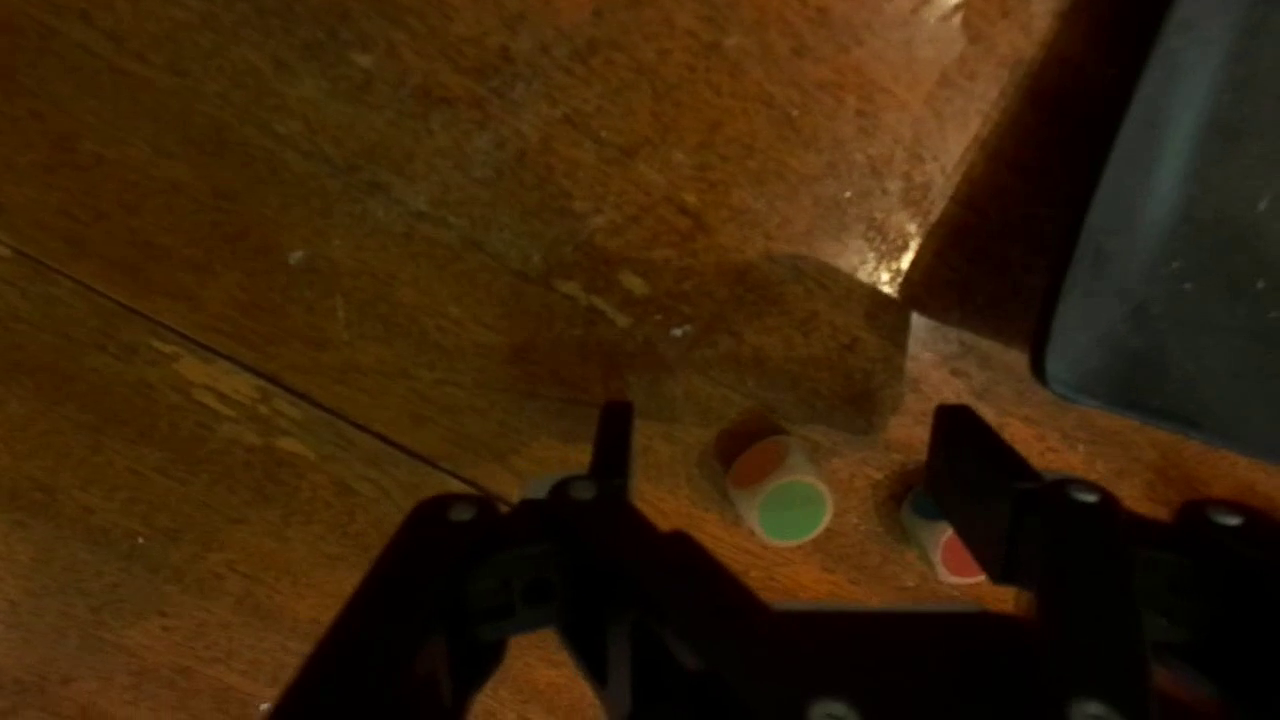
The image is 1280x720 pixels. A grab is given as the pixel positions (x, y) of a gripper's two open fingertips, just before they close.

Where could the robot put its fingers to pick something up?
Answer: [[698, 528], [858, 452]]

